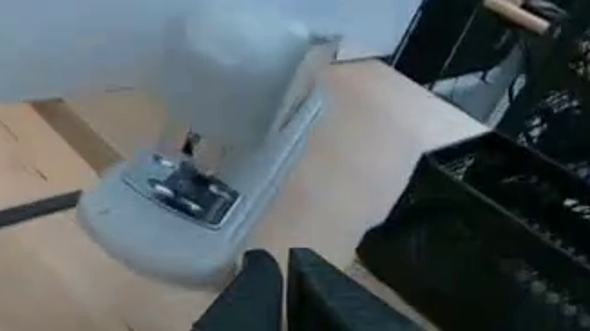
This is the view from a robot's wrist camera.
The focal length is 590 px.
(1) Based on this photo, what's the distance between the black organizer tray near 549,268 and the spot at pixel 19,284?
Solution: 0.247 m
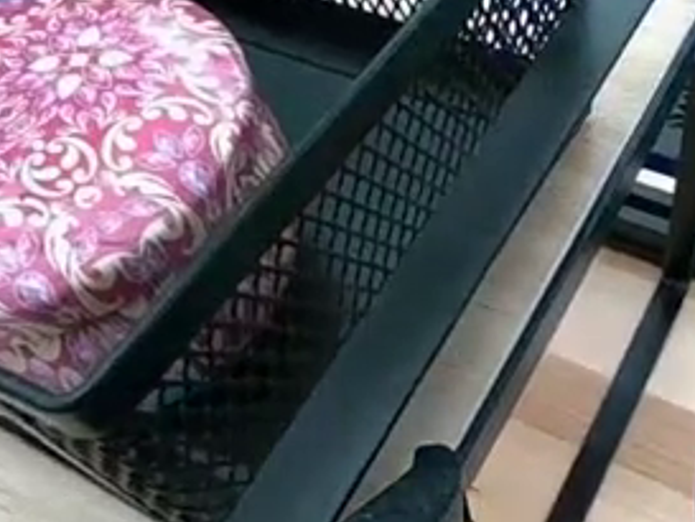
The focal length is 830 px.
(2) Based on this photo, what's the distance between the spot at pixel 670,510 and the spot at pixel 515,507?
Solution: 0.050 m
